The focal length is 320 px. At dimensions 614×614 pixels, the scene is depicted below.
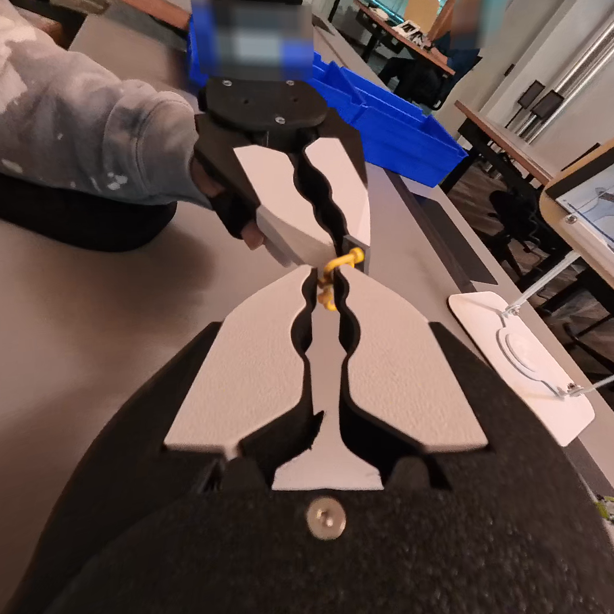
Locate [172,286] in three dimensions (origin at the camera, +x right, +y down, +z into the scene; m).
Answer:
(-0.115, -0.019, 0.289)

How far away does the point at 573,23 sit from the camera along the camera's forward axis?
141.29 inches

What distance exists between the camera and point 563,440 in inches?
14.90

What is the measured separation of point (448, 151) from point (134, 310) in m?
0.700

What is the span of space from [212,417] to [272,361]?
0.76 inches

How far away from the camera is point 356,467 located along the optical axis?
25.7cm

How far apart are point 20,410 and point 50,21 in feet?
3.608

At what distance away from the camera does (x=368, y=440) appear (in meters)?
0.071

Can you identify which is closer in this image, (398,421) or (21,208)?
(398,421)

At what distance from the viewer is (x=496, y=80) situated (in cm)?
437.6

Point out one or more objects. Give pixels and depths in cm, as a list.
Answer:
- blue bin (391, 129): 61.8 cm

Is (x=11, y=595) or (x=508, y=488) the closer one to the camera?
(x=508, y=488)

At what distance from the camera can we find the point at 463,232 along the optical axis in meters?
0.677

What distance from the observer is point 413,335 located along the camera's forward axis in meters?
0.090

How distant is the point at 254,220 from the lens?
16.8 cm

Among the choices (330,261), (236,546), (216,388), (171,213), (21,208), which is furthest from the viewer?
(171,213)

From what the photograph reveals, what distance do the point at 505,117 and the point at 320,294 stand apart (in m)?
5.823

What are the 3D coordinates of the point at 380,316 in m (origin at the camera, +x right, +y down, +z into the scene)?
(0.022, 0.003, 0.097)
